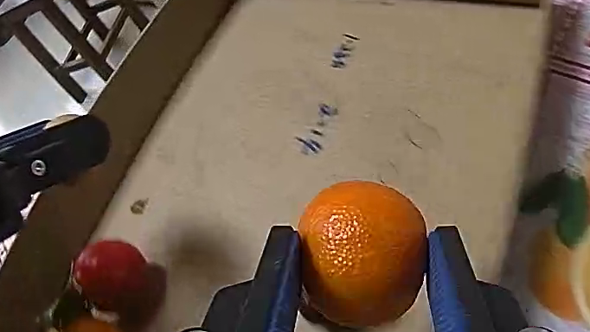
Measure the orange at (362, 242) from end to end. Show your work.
Physical size: about 3.4 cm
Opposite edges: (362, 181), (362, 327)
Size in pixels = 327 - 181 = 146 px
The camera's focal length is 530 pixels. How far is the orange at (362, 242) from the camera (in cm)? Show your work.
Depth = focal length * physical size / size in pixels = 530 * 3.4 / 146 = 12.3 cm
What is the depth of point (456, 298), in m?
0.093
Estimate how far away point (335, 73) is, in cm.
26.4
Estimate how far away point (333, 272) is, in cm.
11.4
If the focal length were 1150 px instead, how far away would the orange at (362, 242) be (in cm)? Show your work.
Depth = focal length * physical size / size in pixels = 1150 * 3.4 / 146 = 26.8 cm
